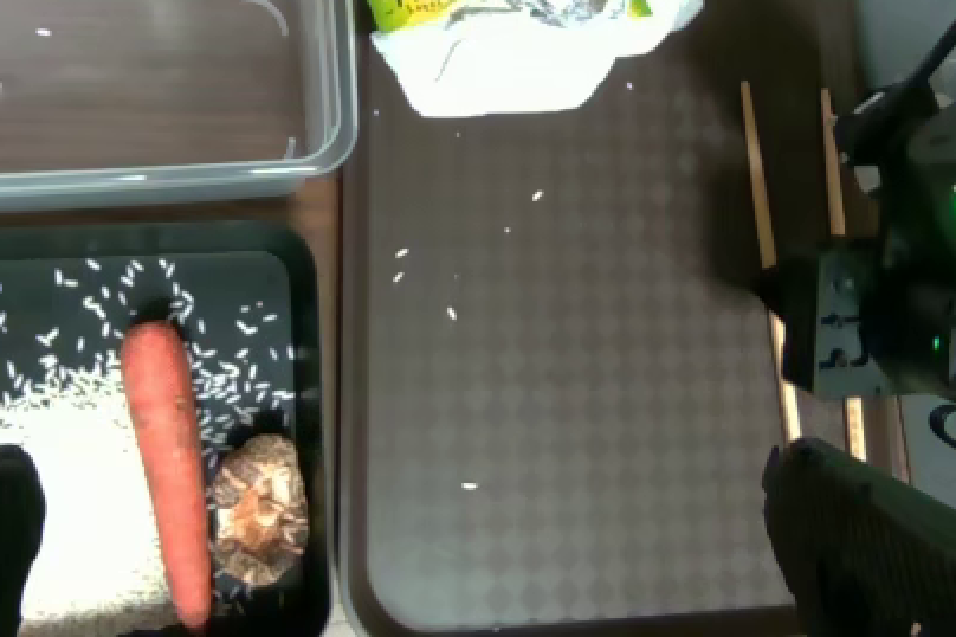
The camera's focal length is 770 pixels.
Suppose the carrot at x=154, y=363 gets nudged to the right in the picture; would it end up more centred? Yes
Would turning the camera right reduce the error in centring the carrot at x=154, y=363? No
